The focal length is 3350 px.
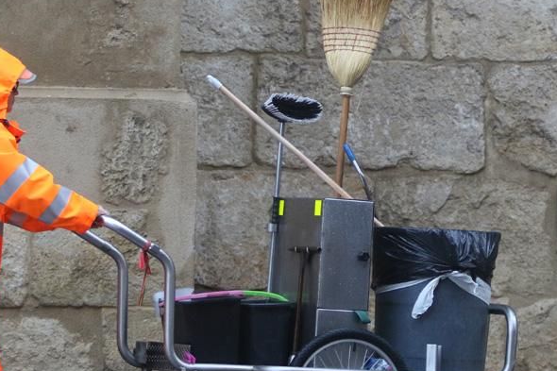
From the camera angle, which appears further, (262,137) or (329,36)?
(262,137)

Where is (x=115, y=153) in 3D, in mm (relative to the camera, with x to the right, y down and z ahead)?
(-723, -143, 14919)

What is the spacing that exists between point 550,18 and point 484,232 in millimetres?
4955

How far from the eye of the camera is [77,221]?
1199 cm

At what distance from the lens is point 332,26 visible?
14448 mm

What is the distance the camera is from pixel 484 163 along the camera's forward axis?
1771 centimetres

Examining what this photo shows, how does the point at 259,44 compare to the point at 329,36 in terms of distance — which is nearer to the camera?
the point at 329,36

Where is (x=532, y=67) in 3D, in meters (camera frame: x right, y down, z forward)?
(1.36, -0.63, 17.83)

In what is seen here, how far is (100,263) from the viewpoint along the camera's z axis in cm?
1494

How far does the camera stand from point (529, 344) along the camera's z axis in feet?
58.2

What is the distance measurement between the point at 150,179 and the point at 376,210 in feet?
8.79

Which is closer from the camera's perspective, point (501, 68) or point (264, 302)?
point (264, 302)

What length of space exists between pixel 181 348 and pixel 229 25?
4.80 m

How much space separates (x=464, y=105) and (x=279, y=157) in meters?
4.00

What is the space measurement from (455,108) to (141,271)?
3.05 m

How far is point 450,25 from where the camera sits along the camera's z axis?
17688 mm

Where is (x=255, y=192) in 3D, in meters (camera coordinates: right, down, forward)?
(-0.12, 0.03, 17.10)

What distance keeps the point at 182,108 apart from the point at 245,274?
216 cm

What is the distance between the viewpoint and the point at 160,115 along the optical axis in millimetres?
15024

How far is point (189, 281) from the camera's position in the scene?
1505 cm

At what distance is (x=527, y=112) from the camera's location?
17.8m
